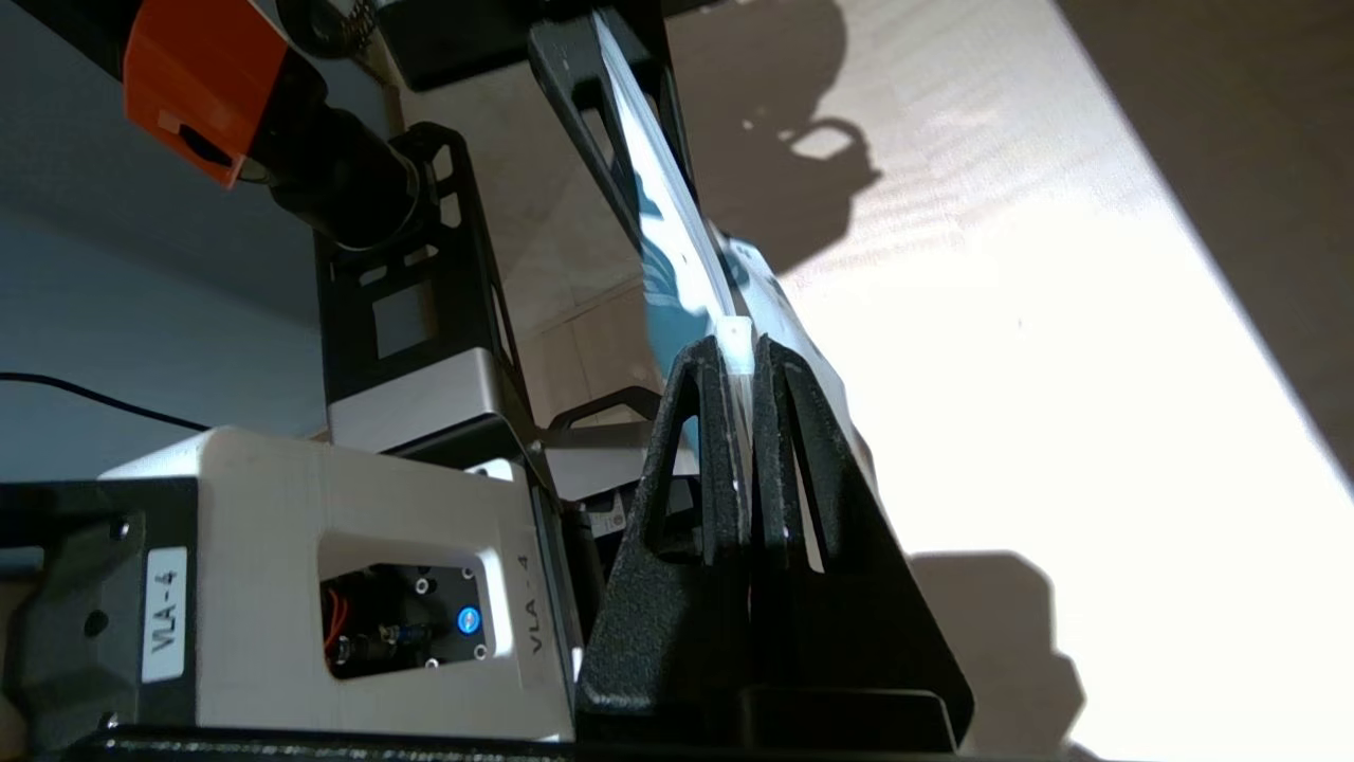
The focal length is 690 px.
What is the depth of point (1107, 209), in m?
0.286
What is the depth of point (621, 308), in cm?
133.2
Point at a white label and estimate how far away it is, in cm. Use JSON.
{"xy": [166, 559], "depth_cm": 22.5}
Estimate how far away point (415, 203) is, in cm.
54.6
